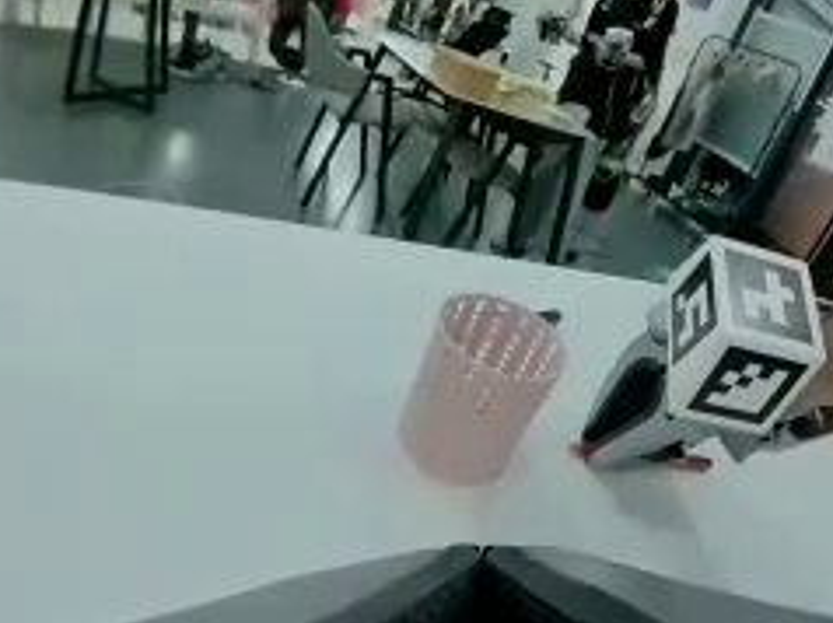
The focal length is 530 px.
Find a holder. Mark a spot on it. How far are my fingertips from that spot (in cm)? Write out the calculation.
Where the fingertips would meet: at (513, 532), depth: about 11.0 cm
Holder: at (481, 386), depth: about 30.1 cm
Forward = object depth - fingertip depth = 30.1 - 11.0 = 19.1 cm
Right of the fingertips: about -0.5 cm
Down from the fingertips: about 0.3 cm
Straight-line distance = sqrt(forward^2 + right^2 + down^2) = sqrt(19.1^2 + (-0.5)^2 + 0.3^2) = 19.1 cm
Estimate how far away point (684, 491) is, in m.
0.41
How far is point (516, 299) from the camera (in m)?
0.58
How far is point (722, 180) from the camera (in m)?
4.20
